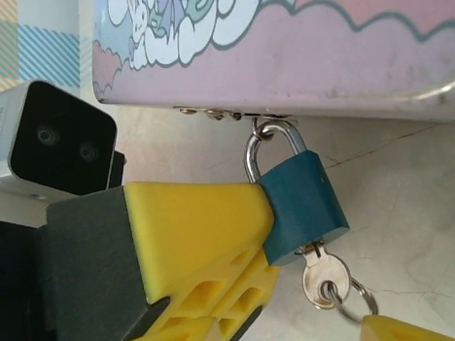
If this image loads line by line from the bottom up, which of the padlock at (299, 190) or the thin key at (325, 267) appears on screen first?
the thin key

If the thin key at (325, 267) were shoved to the left across the picture, would it head toward the middle or the edge?
the middle

